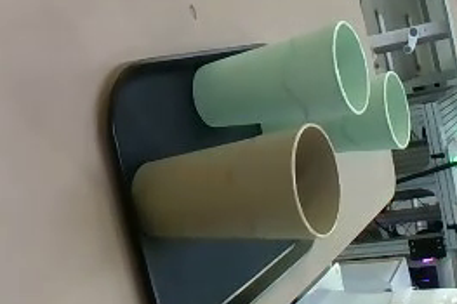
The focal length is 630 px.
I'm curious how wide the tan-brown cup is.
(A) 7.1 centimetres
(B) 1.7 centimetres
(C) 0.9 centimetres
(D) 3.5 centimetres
(A)

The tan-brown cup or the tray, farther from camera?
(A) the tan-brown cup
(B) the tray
(B)

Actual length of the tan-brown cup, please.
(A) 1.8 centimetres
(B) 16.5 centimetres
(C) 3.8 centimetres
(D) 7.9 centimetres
(B)

